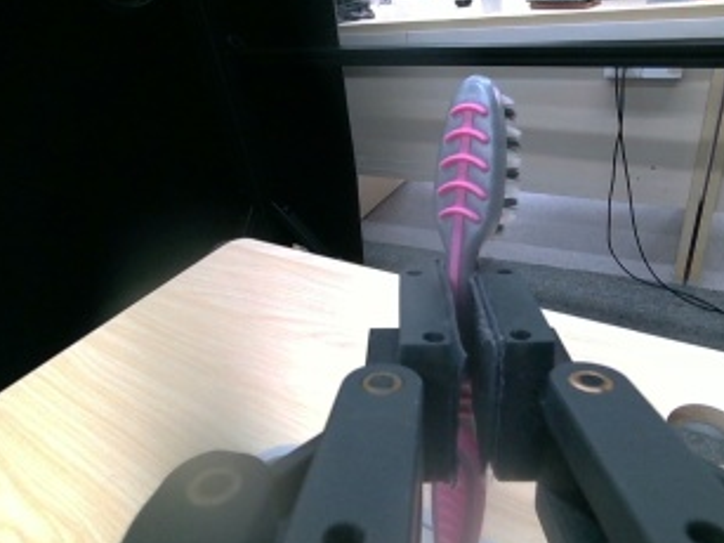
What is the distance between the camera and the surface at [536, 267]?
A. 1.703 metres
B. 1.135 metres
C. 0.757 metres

A

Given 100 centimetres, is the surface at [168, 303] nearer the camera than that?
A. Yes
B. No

A

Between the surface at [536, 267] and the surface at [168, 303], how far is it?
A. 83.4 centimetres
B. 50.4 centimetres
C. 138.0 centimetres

C

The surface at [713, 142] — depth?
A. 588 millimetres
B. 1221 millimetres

B

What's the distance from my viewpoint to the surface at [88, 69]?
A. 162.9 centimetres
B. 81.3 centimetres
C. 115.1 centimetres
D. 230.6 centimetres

C

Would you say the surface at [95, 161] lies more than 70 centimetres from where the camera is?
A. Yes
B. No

A

